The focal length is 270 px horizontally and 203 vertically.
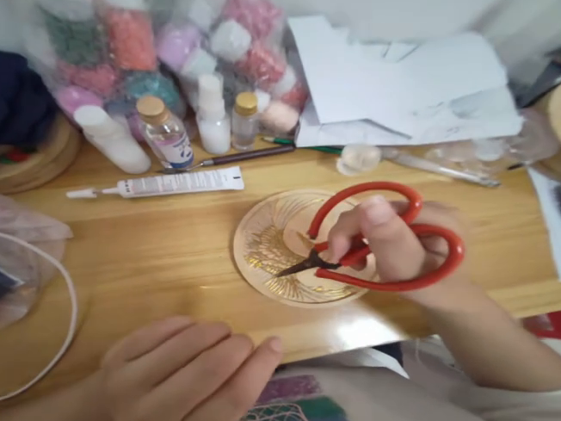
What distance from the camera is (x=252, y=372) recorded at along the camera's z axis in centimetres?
11.3

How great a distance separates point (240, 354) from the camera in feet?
0.38

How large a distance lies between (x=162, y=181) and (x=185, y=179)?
0.02 metres

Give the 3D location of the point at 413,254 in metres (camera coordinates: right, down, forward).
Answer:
(0.064, 0.029, 0.134)

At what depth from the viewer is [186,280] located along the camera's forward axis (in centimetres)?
23.4

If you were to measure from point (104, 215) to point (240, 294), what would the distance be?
16.4 cm

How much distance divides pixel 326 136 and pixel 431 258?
0.665ft

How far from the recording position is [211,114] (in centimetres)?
23.3

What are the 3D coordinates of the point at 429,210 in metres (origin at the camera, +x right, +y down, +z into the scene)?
(0.072, 0.001, 0.141)

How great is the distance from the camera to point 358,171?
0.964 ft

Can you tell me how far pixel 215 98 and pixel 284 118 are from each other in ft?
0.29

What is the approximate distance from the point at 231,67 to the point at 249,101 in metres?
0.03

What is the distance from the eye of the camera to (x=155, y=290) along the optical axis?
8.94 inches

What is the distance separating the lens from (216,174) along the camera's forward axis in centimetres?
27.2

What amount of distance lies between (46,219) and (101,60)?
170 mm

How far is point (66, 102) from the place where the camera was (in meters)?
0.22

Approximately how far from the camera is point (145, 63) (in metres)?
0.21

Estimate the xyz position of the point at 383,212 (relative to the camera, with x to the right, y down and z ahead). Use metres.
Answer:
(0.046, 0.002, 0.126)
